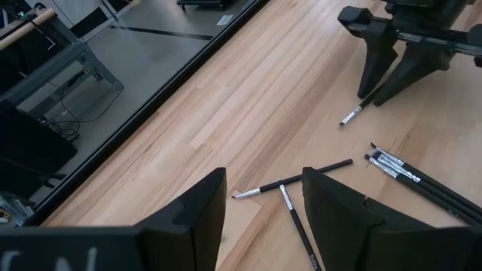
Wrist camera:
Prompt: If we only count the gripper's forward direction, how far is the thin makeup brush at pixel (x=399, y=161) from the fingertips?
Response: About 0.121 m.

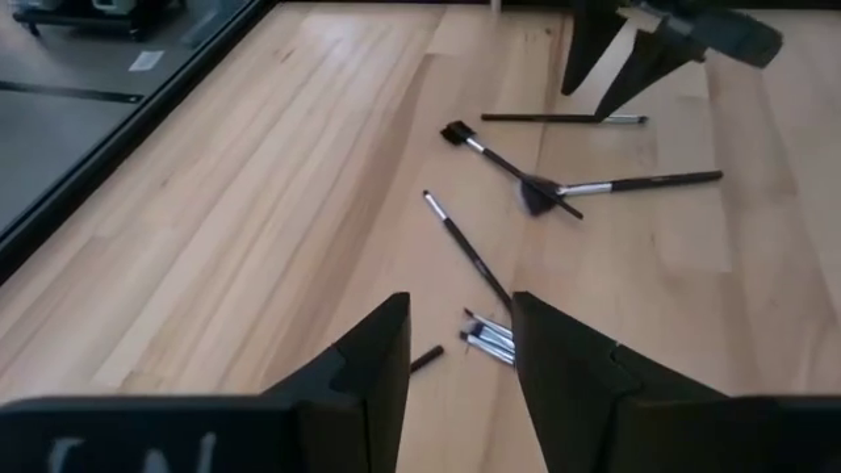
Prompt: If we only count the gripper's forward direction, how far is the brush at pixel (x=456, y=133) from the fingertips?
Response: About 0.288 m.

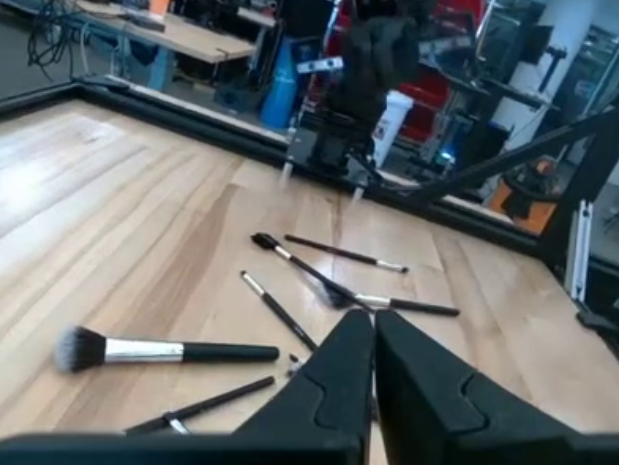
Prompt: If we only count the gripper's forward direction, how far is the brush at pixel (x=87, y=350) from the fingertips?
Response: About 0.160 m.

